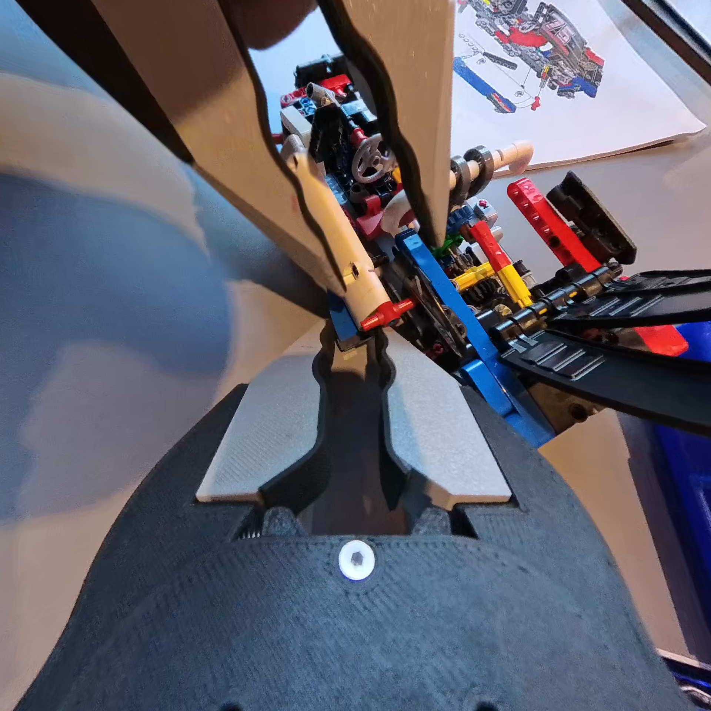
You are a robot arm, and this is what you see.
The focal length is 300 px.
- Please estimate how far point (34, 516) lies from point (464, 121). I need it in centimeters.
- 34.3 centimeters
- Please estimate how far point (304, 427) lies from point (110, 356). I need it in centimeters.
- 14.3 centimeters
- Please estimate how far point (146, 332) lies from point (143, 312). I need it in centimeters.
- 1.2 centimeters
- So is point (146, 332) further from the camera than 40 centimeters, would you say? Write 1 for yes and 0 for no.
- 0
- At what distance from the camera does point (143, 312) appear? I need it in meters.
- 0.167 meters
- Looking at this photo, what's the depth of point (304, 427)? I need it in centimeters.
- 7.9 centimeters
